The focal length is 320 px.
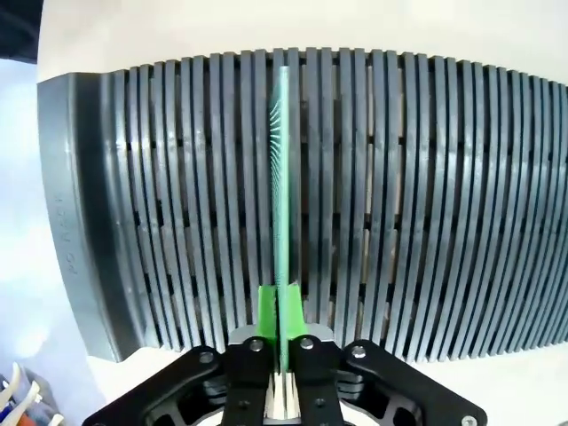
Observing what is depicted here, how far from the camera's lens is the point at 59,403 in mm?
1653

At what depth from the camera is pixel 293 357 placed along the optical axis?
0.102 m

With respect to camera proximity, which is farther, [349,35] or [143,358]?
[143,358]

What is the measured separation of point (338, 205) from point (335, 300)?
5.5cm

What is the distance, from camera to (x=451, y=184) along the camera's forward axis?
14.7 centimetres

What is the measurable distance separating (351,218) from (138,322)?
150 mm

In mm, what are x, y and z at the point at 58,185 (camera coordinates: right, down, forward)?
(-123, -17, 145)

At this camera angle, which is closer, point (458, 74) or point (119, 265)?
point (458, 74)

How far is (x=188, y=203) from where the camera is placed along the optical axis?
164mm

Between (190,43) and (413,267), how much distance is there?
0.177m

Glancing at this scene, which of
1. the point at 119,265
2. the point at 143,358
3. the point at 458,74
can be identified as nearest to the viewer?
the point at 458,74

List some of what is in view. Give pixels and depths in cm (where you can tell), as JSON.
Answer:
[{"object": "PCB", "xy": [281, 177]}, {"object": "rack", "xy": [426, 205], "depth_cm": 15.6}]

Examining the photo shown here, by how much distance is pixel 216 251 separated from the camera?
0.173 meters

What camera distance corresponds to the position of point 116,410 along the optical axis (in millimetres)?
73

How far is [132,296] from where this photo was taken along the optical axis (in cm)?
18.5

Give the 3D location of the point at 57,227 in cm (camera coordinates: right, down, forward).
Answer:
(-12.9, 0.6, 15.2)

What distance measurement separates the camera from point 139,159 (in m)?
0.160

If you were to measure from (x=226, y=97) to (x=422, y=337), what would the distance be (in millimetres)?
173
